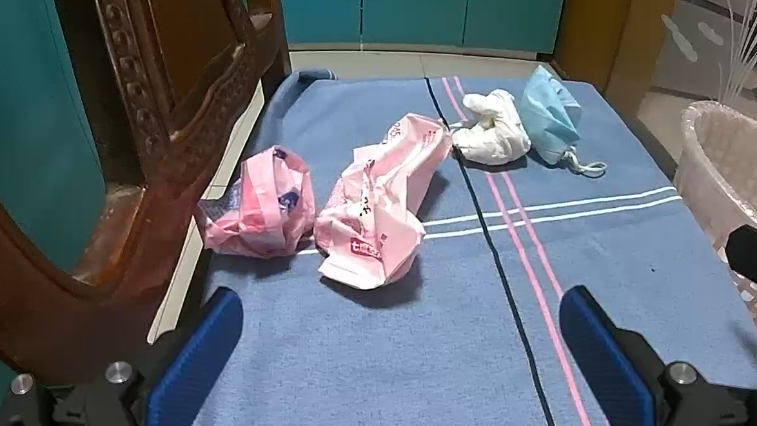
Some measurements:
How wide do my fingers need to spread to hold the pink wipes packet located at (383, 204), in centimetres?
About 6.1 cm.
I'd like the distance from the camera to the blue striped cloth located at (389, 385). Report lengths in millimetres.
About 192 mm.
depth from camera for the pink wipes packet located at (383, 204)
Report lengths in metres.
About 0.230 m.
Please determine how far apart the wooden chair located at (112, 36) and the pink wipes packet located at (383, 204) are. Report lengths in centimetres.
About 17.2 cm.
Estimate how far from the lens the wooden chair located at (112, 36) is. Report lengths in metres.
About 0.137 m.
